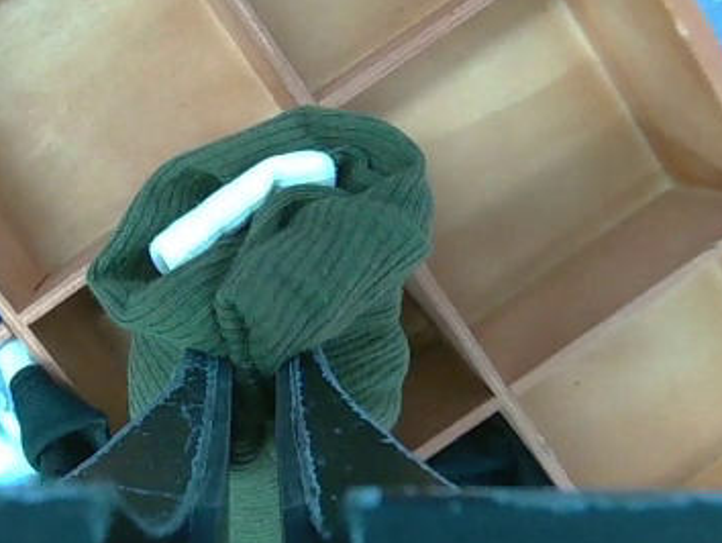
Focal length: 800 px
Check which of the point at (196, 319) and the point at (109, 9) is farther from the camera.
The point at (109, 9).
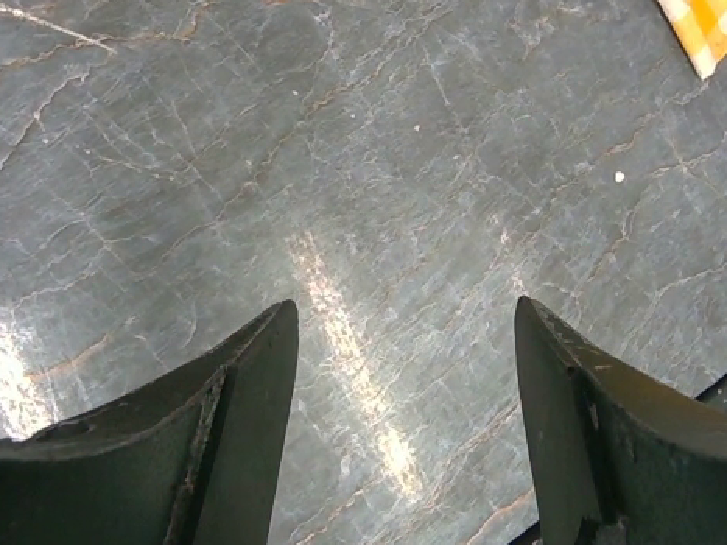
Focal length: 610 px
Check which of the point at (670, 348) and the point at (411, 130) is farther from the camera.
The point at (670, 348).
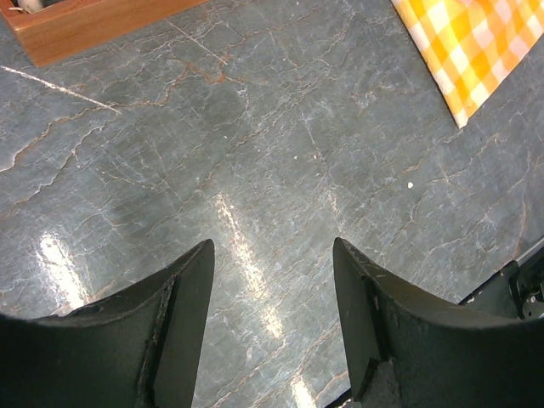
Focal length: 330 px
Check which of the point at (394, 302) and the point at (511, 145) is farther from the camera.
The point at (511, 145).
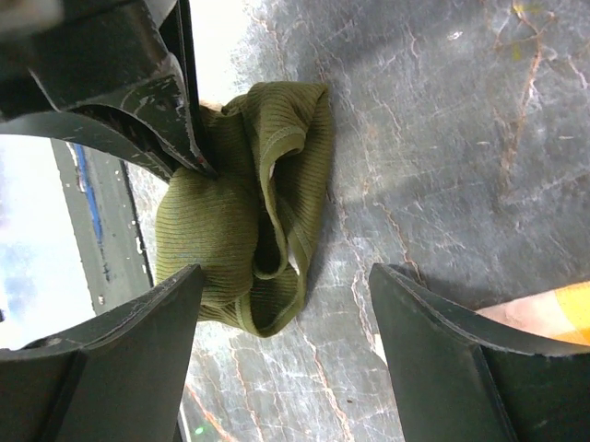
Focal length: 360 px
Check which of the point at (260, 106) and the point at (583, 226) is farther from the camera.
The point at (260, 106).
